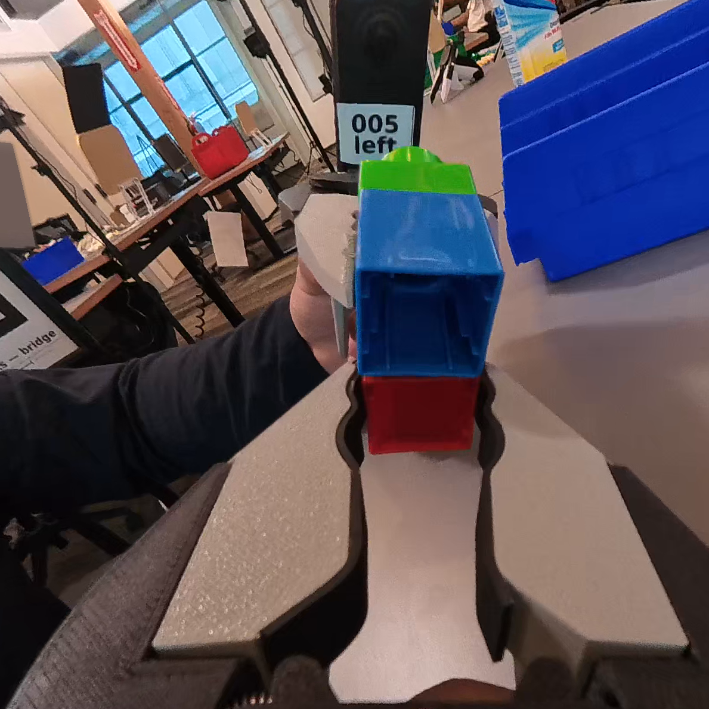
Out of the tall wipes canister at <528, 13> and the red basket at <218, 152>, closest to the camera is the tall wipes canister.
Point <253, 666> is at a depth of 2.4 in.
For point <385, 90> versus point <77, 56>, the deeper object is point <77, 56>.
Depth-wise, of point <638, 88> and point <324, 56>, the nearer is point <638, 88>.
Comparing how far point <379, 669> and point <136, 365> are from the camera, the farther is point <136, 365>.
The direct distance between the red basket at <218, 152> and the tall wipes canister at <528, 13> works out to 158.8 in.
